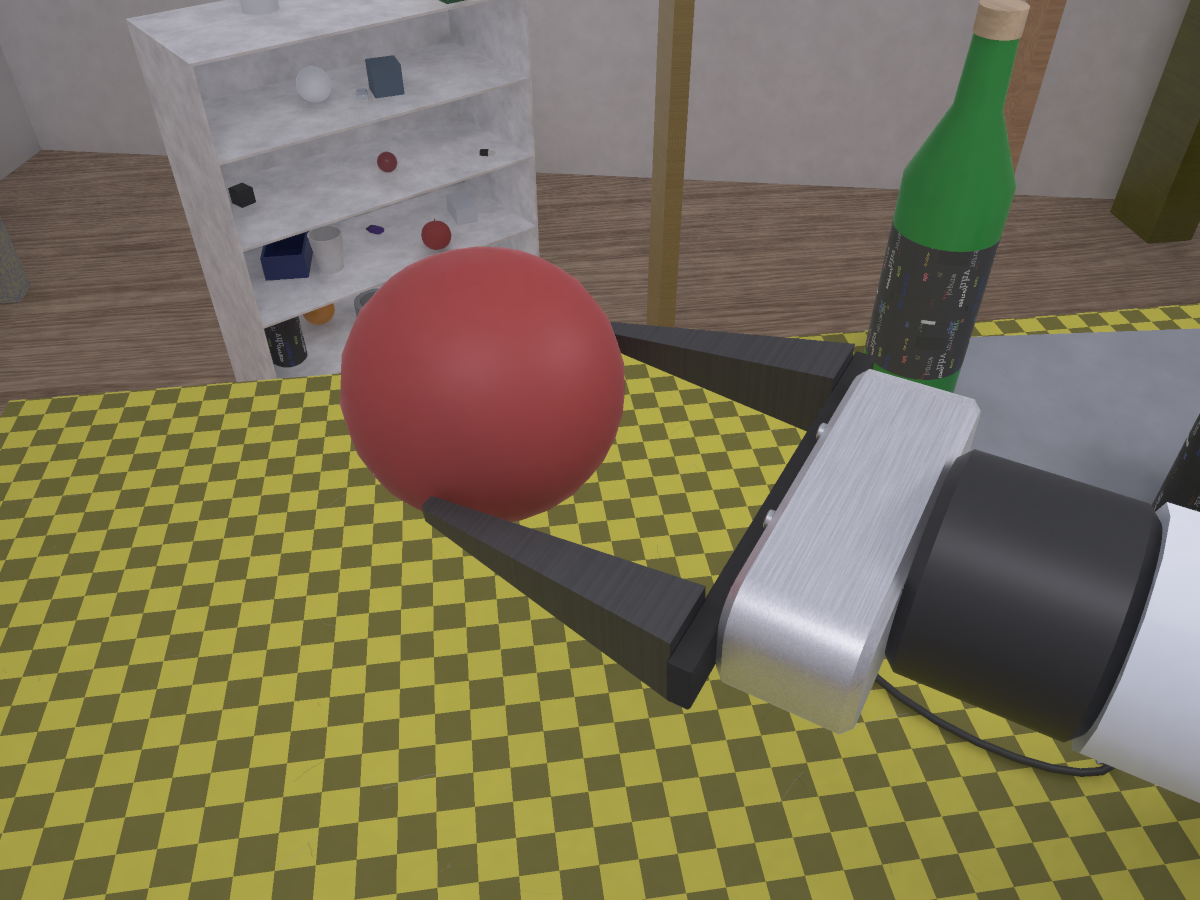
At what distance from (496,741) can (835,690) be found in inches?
14.84

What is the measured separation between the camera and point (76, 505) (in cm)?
68.5

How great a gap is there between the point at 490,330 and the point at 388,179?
1.90m

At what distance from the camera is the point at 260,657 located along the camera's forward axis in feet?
1.92

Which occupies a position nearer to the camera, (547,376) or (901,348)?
(547,376)

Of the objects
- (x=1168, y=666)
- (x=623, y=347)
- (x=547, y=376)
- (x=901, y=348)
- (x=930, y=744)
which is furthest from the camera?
(x=901, y=348)

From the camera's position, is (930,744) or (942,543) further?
(930,744)

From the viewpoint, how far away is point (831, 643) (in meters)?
0.20

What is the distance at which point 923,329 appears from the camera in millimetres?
705

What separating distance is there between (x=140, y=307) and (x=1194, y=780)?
9.169 feet

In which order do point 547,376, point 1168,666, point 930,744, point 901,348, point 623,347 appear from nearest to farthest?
point 1168,666 < point 547,376 < point 623,347 < point 930,744 < point 901,348

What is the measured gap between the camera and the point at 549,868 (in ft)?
1.59

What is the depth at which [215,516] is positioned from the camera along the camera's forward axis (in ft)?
2.22

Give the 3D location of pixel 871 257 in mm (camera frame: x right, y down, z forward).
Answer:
(798, -566, 2800)

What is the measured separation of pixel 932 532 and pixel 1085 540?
3.0 centimetres

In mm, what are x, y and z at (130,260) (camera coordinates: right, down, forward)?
(-1369, -553, 2779)

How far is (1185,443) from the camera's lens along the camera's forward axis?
0.61 meters

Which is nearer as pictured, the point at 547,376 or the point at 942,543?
the point at 942,543

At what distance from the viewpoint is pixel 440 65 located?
204.8 cm

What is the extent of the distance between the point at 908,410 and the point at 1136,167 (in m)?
3.17

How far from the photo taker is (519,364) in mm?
239

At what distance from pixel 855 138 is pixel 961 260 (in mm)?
2598

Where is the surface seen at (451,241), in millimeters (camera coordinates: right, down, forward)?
(-336, -472, 2157)
